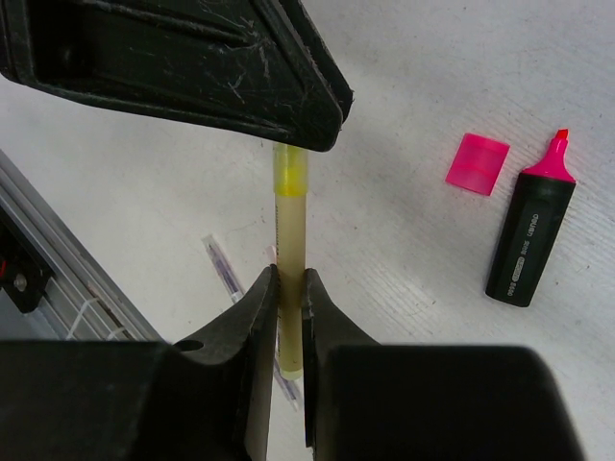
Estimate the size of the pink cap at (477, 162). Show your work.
Actual span: about 3.0 cm
Edges: (467, 188), (487, 138)
Span in the image = sqrt((487 - 467)^2 + (188 - 138)^2) = 54 px
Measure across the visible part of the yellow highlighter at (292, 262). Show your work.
Actual span: about 1.0 cm
Edges: (277, 262), (305, 262)
Span in the image = 305 - 277 = 28 px
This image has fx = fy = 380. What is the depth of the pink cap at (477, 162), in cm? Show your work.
Distance from the camera = focal length * actual span / span in the image = 380 * 3.0 / 54 = 21.1 cm
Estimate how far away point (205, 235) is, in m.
0.316
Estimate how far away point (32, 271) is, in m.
0.413
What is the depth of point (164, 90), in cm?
10.2
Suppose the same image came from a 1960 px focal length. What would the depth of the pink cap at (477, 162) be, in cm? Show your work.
Distance from the camera = focal length * actual span / span in the image = 1960 * 3.0 / 54 = 108.9 cm
